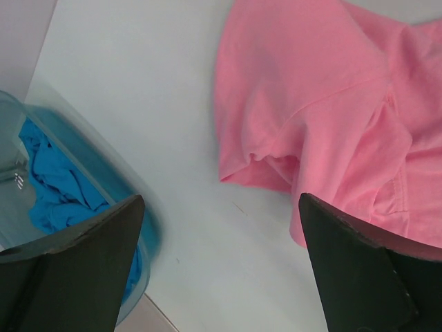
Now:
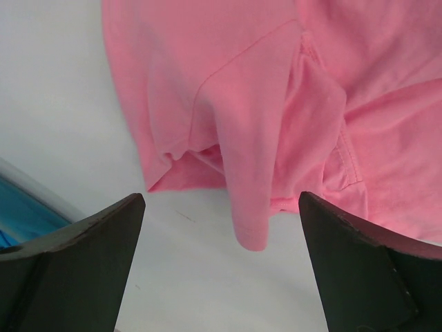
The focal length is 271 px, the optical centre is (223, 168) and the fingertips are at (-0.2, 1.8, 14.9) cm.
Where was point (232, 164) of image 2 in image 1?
[307, 174]
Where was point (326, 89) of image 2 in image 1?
[396, 131]
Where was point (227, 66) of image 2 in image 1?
[325, 99]
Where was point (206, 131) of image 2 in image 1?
[287, 144]
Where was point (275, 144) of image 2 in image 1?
[345, 166]
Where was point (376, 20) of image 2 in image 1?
out of view
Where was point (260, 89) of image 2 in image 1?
[346, 121]
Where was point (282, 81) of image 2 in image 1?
[365, 119]
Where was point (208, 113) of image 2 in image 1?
[296, 130]
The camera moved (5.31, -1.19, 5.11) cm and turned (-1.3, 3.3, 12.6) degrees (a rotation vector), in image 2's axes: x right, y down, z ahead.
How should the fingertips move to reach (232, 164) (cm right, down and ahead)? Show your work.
Match in image 1: (307, 174)
Lens distortion: small
With the camera's turn undone = (307, 174) rotated by (1.3, -3.3, -12.6) degrees = (289, 151)
Shift in x = 289 - 232 = 57 px
Pixels from centre = 289 - 223 = 66 px
Depth = (focal length × move right - pixels from centre × move ahead) / shift = (271 × 5.31 - 66 × 5.11) / 57 = (1439.01 - 337.26) / 57 = 1101.75 / 57 = 19.3 cm
Right of the camera = (x - centre x) × depth / focal length = (232 - 223) × 19.3 / 271 = 0.6 cm
Down from the camera = (y - centre y) × depth / focal length = (164 - 168) × 19.3 / 271 = -0.3 cm
From the fingertips = (right, down, depth) - fingertips = (0.6, -0.3, 19.3) - (-0.2, 1.8, 14.9) = (0.8, -2.1, 4.4) cm
Would the fingertips close on that exact spot? no
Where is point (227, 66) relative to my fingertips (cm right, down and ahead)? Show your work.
Match in image 1: (325, 99)
Lens distortion: small
With the camera's turn undone = (325, 99) rotated by (1.3, -3.3, -12.6) degrees = (290, 75)
Shift in x = 290 - 227 = 63 px
Pixels from centre = 290 - 223 = 67 px
Depth = (focal length × move right - pixels from centre × move ahead) / shift = (271 × 5.31 - 67 × 5.11) / 63 = (1439.01 - 342.37) / 63 = 1096.64 / 63 = 17.4 cm
Right of the camera = (x - centre x) × depth / focal length = (227 - 223) × 17.4 / 271 = 0.3 cm
Down from the camera = (y - centre y) × depth / focal length = (66 - 168) × 17.4 / 271 = -6.5 cm
From the fingertips = (right, down, depth) - fingertips = (0.3, -6.5, 17.4) - (-0.2, 1.8, 14.9) = (0.5, -8.3, 2.5) cm
Would the fingertips close on that exact spot? no
